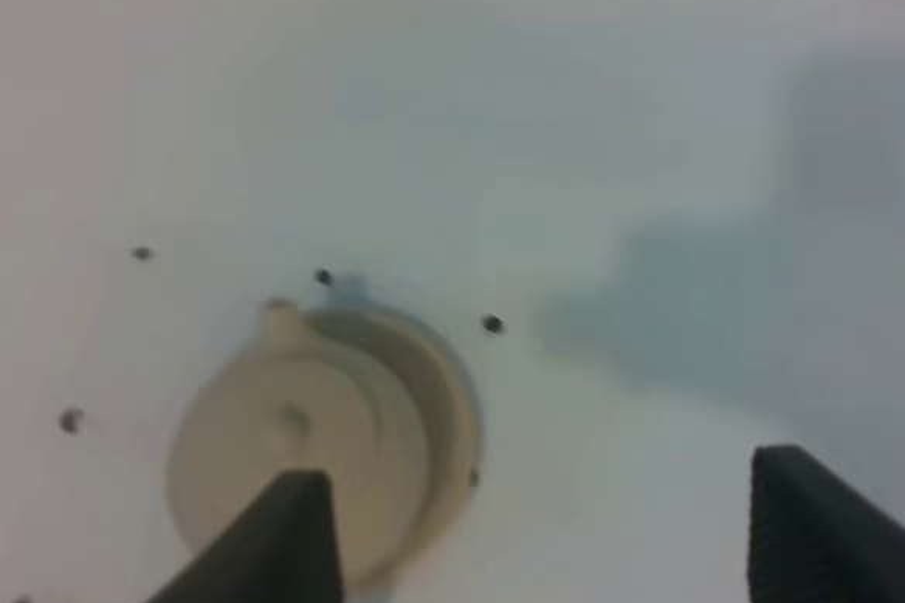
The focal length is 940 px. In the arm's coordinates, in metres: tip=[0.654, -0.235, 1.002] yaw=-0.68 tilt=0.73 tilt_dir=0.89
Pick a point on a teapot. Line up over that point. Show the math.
Teapot: at (287, 458)
Spot straight below the gripper: (482, 562)
Gap right in the image ≈ -0.064 m
Gap up in the image ≈ 0.031 m
Image right, in the arm's axes = (cos(yaw), sin(yaw)) = (cos(-0.68), sin(-0.68)) = (0.778, -0.629)
Image up, in the arm's axes = (-sin(yaw), cos(yaw)) = (0.629, 0.778)
Move = gap right × image right + gap up × image up = -0.064 × (0.778, -0.629) + 0.031 × (0.629, 0.778) = (-0.030, 0.064) m
New position = tip + move = (0.654, -0.235) + (-0.030, 0.064) = (0.624, -0.171) m
Distance to move = √((-0.030)² + 0.064²) = 0.071 m
Lined up to begin with (within 0.02 m)? 0.071 ≥ 0.02, so no
